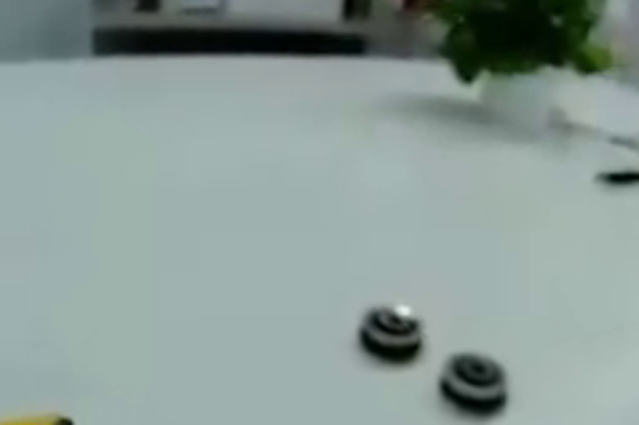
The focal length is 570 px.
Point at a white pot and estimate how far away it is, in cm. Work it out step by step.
Position in the image: (522, 102)
Edge pixels: (482, 100), (560, 100)
Size in pixels = 560 - 482 = 78 px
True size ≈ 14.7 cm
Depth = focal length × true size / size in pixels = 570 × 14.7 / 78 = 107.4 cm
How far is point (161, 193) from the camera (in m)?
0.53
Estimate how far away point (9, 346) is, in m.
0.28
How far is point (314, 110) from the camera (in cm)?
91.8
